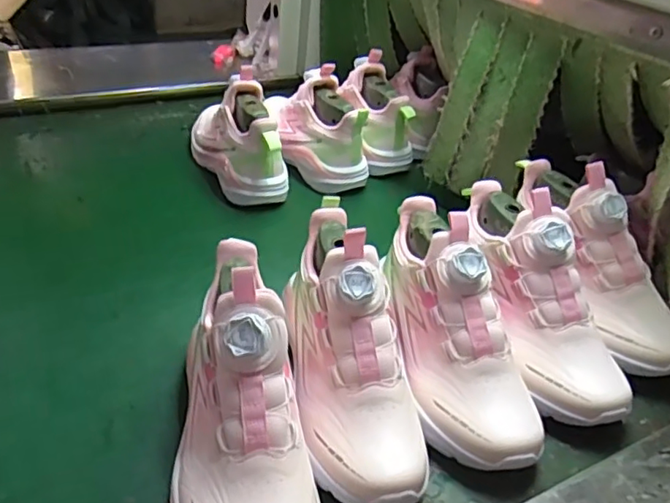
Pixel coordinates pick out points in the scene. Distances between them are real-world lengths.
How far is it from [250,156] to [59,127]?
35.8 cm

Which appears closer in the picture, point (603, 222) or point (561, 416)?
point (561, 416)

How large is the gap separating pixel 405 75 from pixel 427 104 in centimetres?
7.9

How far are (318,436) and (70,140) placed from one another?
2.039 feet

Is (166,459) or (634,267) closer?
(166,459)

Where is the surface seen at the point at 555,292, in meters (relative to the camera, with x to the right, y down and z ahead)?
(0.190, 0.036, 0.511)

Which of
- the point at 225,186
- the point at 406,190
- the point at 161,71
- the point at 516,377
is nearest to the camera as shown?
the point at 516,377

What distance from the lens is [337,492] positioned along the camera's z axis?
1.324ft

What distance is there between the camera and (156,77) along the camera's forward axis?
1076mm

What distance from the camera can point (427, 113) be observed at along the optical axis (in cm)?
84.4

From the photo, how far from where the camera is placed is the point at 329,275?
1.480ft

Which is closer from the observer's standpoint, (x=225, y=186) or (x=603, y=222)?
(x=603, y=222)

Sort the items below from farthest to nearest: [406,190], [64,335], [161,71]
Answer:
[161,71] → [406,190] → [64,335]

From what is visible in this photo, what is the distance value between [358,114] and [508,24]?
0.195m

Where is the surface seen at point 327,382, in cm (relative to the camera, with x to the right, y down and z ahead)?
(-0.6, 9.8, 43.9)

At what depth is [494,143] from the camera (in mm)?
686

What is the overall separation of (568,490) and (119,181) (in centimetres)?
61.2

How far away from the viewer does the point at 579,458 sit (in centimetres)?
47.0

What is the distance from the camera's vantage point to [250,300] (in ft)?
1.258

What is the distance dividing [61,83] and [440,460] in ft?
2.994

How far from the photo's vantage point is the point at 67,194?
2.333ft

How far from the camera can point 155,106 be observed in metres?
0.950

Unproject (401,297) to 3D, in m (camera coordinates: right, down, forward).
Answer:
(0.060, 0.041, 0.531)
